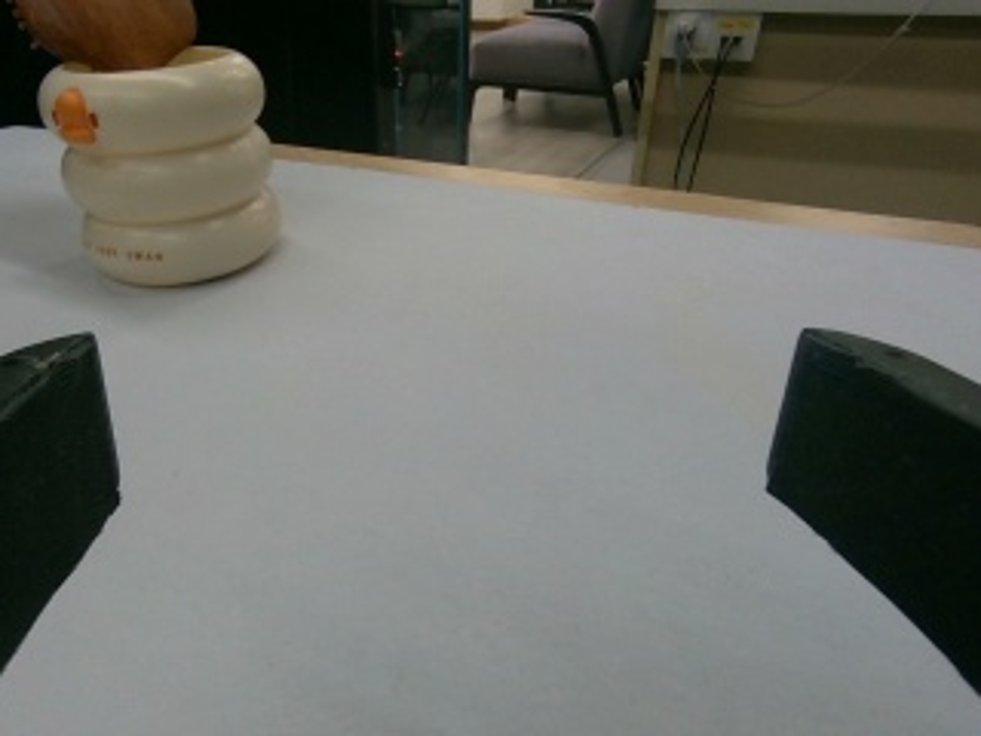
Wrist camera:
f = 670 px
What's the range from the camera to the cream holder near (x=167, y=161)?
(A) 30 cm
(B) 62 cm
A

What does the cream holder near (x=167, y=161) measure across?
(A) 10 cm
(B) 5 cm
A

How far does the camera sit from the orange beak?
(A) 28 cm
(B) 16 cm
A

